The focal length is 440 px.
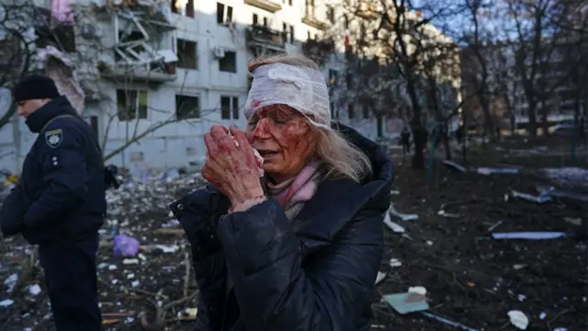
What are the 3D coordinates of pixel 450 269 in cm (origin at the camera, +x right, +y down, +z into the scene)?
(211, 140, 589)

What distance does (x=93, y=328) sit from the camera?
9.66 feet

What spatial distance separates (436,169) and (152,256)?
10417mm

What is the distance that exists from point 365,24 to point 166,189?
8113 mm

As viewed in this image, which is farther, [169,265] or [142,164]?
[142,164]

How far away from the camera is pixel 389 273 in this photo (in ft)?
18.9

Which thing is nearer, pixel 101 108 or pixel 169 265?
pixel 169 265

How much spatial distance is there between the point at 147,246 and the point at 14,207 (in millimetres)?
3845

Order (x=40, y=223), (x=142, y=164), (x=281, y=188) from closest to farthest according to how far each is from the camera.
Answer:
(x=281, y=188) < (x=40, y=223) < (x=142, y=164)

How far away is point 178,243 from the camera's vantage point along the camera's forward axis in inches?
275

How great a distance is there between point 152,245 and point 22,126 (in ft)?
39.8

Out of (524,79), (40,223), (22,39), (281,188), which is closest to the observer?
(281,188)

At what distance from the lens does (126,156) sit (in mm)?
16156

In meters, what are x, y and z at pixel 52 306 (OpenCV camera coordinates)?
(-1.59, 0.93, 2.90)

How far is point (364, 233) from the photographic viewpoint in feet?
4.40

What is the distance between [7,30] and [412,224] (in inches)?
290

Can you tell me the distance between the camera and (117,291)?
504 centimetres

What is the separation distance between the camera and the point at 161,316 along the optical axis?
421cm

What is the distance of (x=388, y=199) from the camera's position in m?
1.45

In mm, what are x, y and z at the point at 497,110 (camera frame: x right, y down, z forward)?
(23909, -6423, 51500)

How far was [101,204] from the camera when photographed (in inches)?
124

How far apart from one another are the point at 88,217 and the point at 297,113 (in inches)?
83.5

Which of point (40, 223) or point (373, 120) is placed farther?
point (373, 120)
